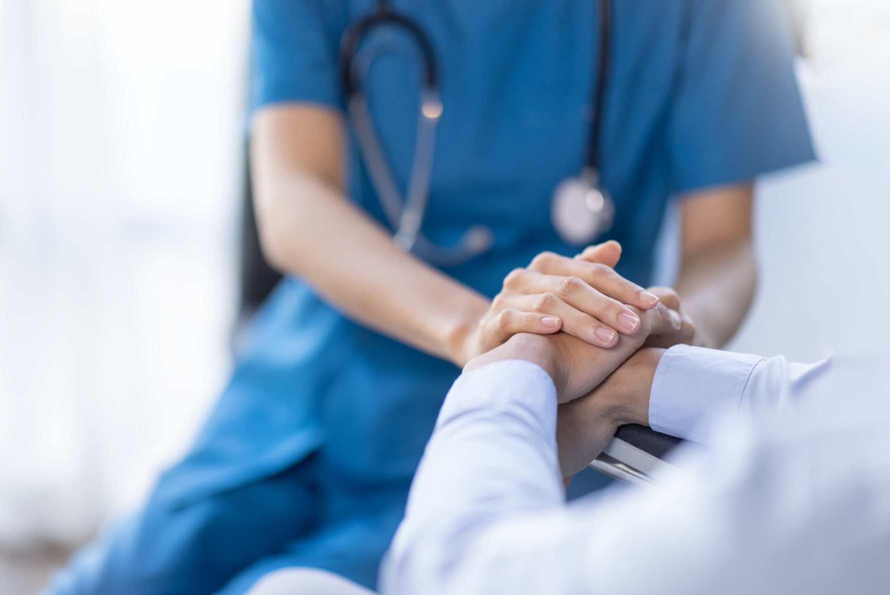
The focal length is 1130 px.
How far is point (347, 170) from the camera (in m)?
1.289
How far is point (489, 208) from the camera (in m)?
1.208
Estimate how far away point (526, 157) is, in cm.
119.2
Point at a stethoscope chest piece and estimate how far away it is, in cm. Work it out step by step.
Position in the image: (581, 209)
Opposite edges: (577, 245), (587, 168)
Size in the image = √((587 - 577)² + (245 - 168)²) = 78 px
Physical size ≈ 7.9 cm
Depth = focal length × physical size / size in the image = 1130 × 7.9 / 78 = 114.4 cm
